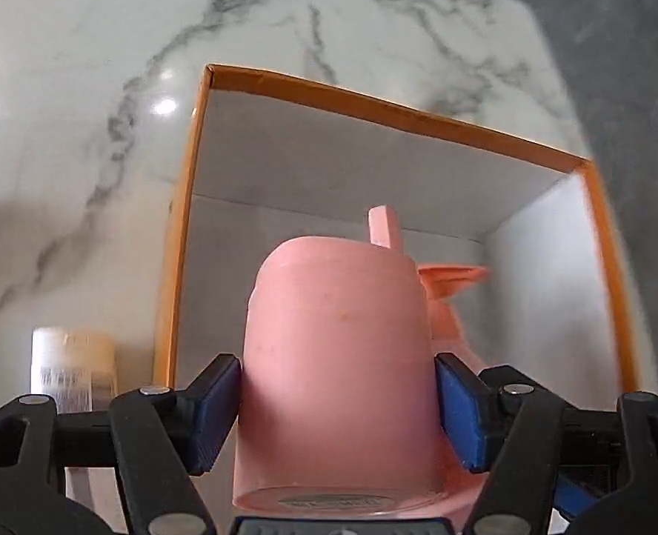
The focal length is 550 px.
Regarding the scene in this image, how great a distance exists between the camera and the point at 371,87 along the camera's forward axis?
0.391m

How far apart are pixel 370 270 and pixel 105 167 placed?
217 mm

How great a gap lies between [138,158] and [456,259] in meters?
0.211

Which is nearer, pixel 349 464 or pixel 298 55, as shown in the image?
pixel 349 464

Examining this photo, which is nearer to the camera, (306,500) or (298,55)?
(306,500)

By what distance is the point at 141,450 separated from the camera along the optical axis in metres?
0.080

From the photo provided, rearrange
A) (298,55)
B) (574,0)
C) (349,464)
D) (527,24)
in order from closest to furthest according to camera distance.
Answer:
(349,464) → (298,55) → (527,24) → (574,0)

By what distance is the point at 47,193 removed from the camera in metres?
0.278

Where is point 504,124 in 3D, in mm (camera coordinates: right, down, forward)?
(146, -118, 431)

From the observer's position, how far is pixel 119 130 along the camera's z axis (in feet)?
1.007

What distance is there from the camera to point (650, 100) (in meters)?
1.327

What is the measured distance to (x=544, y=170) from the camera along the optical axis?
28.6 cm

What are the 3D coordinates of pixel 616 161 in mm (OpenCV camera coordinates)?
(668, -240, 1145)

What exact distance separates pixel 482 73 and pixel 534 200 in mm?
183

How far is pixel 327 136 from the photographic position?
25.4 centimetres

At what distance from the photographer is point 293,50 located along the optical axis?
0.377 metres

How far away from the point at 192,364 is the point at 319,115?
0.458 feet

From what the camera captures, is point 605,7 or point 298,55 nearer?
point 298,55

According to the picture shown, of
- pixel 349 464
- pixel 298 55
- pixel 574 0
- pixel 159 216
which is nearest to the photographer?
pixel 349 464

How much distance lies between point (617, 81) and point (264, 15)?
49.88 inches

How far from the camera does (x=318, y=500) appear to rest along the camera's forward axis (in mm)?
123

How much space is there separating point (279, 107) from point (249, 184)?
6.8 cm

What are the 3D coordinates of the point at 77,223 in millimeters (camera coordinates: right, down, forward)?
(-138, -23, 280)
